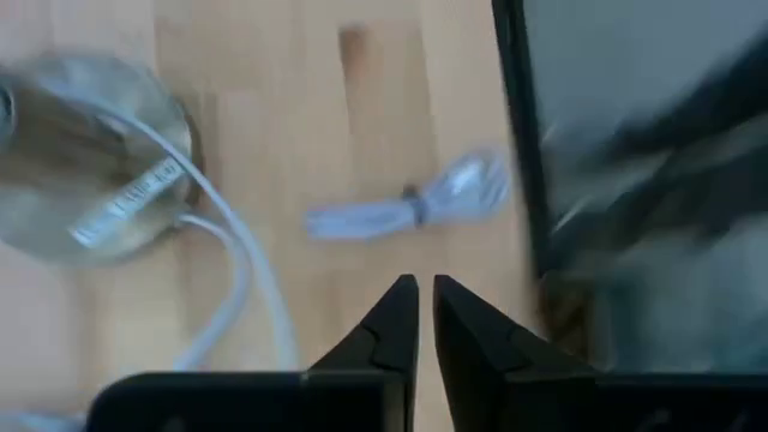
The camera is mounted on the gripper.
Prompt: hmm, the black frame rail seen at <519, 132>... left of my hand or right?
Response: right

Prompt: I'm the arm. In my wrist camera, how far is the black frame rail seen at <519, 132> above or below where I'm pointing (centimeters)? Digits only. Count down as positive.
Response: -2.8

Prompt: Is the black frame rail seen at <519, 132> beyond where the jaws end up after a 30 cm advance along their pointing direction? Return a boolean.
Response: False

